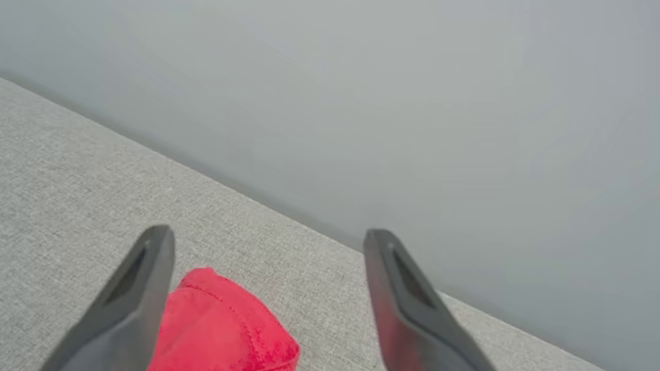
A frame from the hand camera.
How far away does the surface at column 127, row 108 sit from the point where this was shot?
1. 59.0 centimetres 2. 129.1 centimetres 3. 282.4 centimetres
1
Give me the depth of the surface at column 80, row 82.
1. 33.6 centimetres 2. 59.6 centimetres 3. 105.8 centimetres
2
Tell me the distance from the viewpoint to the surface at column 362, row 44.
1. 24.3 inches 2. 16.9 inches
2
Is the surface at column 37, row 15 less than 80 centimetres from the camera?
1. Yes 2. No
1
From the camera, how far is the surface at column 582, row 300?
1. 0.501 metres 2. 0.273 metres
1
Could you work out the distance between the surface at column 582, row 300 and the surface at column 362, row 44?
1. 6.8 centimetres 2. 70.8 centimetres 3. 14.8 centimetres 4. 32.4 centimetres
4
